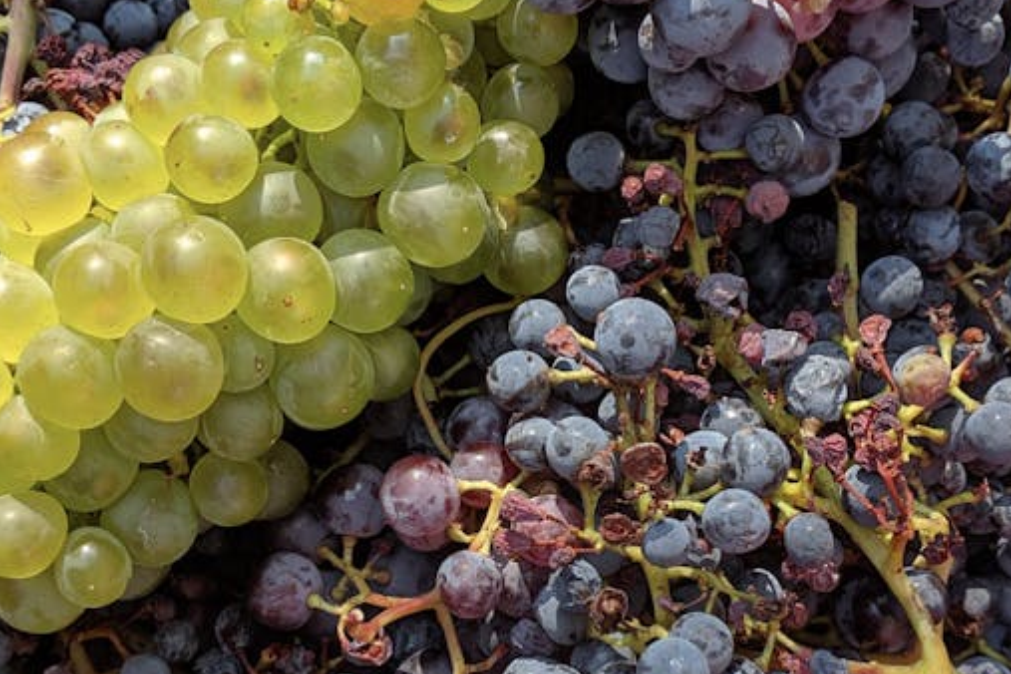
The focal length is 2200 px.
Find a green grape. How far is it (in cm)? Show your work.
Pixel: (40, 176)
Opposite edges: (18, 232), (64, 112)
Span in the image = sqrt((64 - 18)^2 + (232 - 112)^2) = 129 px
True span ≈ 1.9 cm
Depth = focal length * true span / span in the image = 2200 * 1.9 / 129 = 32.4 cm
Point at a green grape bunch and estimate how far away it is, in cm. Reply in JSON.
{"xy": [210, 264], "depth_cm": 31.4}
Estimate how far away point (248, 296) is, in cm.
32.4
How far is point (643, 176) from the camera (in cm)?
33.8
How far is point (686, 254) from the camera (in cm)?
34.9
